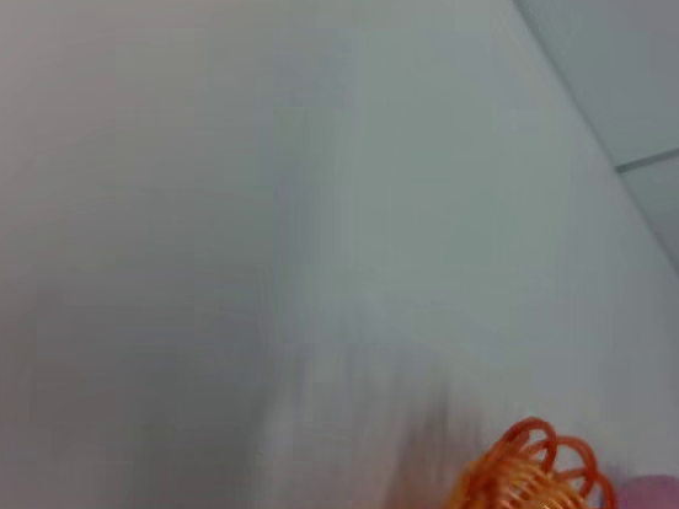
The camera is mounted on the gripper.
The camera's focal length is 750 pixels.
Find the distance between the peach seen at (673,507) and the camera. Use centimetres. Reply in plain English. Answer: The camera sees the peach seen at (673,507) at a depth of 37.0 cm.
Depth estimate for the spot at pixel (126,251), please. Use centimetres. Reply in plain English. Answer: The spot at pixel (126,251) appears at a camera distance of 19.9 cm.
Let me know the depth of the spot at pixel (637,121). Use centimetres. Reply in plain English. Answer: The spot at pixel (637,121) is at a depth of 59.4 cm.
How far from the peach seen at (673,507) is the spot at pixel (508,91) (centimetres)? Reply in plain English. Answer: The 3D distance between the spot at pixel (508,91) and the peach seen at (673,507) comes to 25.0 cm.
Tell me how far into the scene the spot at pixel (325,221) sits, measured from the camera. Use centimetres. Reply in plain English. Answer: From the viewpoint of this photo, the spot at pixel (325,221) is 27.2 cm away.
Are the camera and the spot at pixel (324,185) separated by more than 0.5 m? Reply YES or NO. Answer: NO
